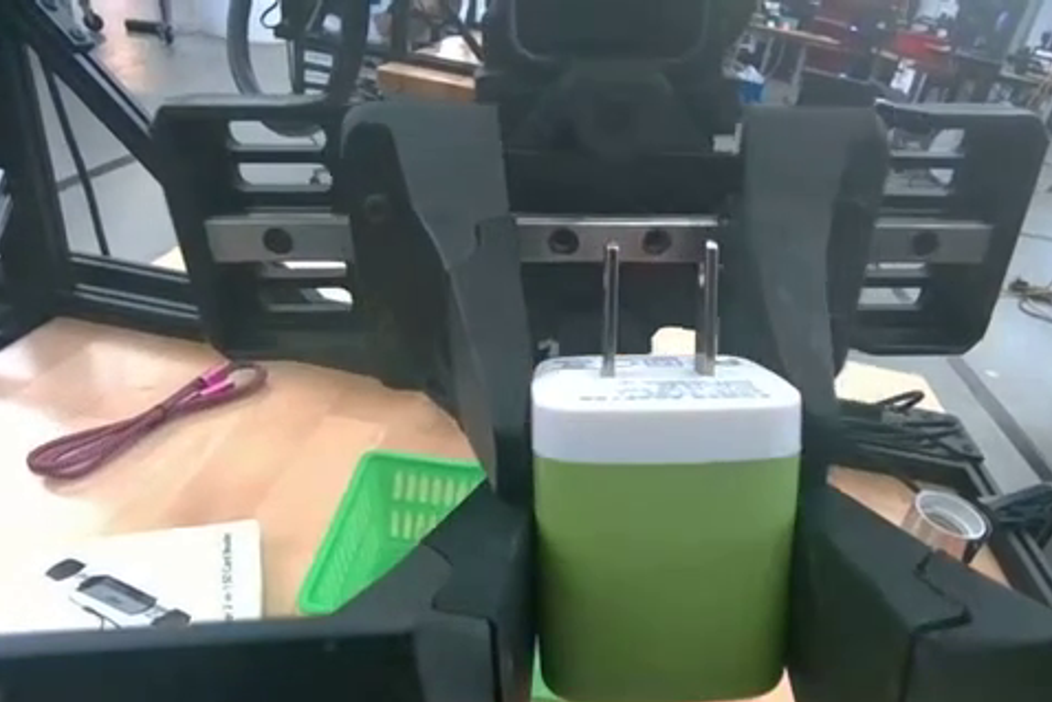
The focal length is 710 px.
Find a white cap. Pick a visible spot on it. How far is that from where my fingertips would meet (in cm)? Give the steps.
Where the fingertips would meet: at (662, 511), depth ≈ 10.9 cm
White cap: at (650, 417), depth ≈ 8.3 cm
Ahead = object depth - fingertip depth = 8.3 - 10.9 = -2.6 cm
Right of the fingertips ≈ -0.4 cm
Down from the fingertips ≈ -1.5 cm
Straight-line distance = √(ahead² + right² + down²) = √((-2.6)² + (-0.4)² + (-1.5)²) = 3.0 cm
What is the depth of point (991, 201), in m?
0.16
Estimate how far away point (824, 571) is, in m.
0.08
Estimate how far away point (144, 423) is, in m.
0.45
